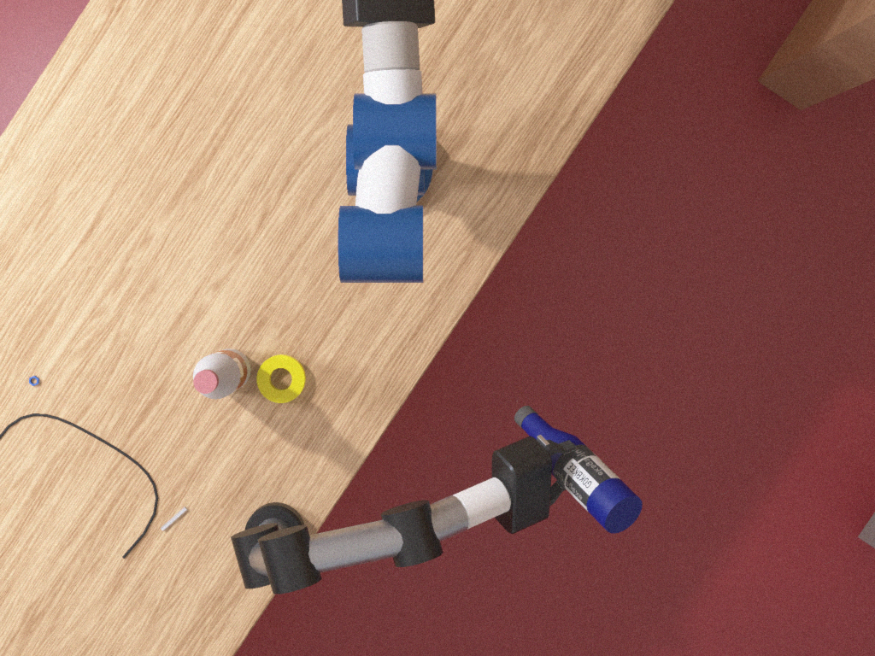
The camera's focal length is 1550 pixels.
Measured from the camera, the bottle at (586, 477) is 7 ft away.
Along the camera's viewing axis, the point at (380, 292) is 7 ft out.
In this image, the depth of the point at (95, 201) is roughly 7 ft.
From where the picture was taken, the point at (190, 152) is about 7 ft away.
The point at (506, 489) lies at roughly 7 ft from the camera.
In camera coordinates, the point at (618, 540) has a depth of 9 ft.
The camera is separated from the point at (543, 433) by 7 ft.
The point at (233, 360) has a depth from the camera of 7 ft.
